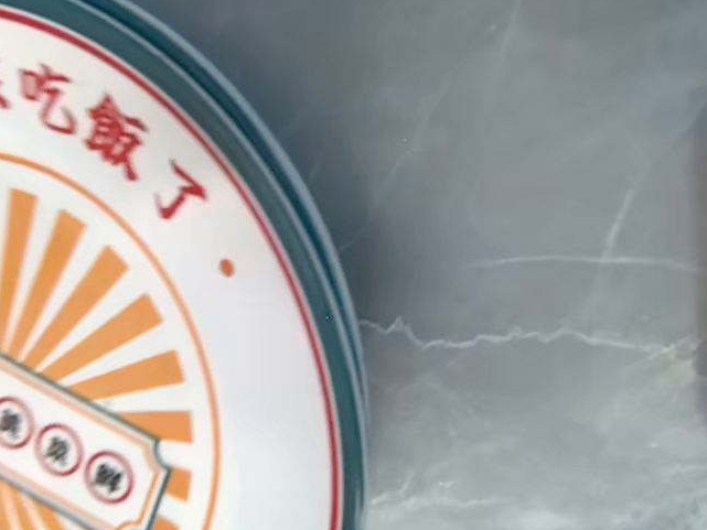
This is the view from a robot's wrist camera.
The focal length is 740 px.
Operator: Depth of the point at (636, 238) from the viewer?
Robot: About 6.4 in from the camera.
Operator: Depth of the point at (418, 21) from the viewer?
Robot: About 6.4 in from the camera.
Operator: Depth of the point at (165, 316) from the viewer?
Robot: About 5.9 in from the camera.
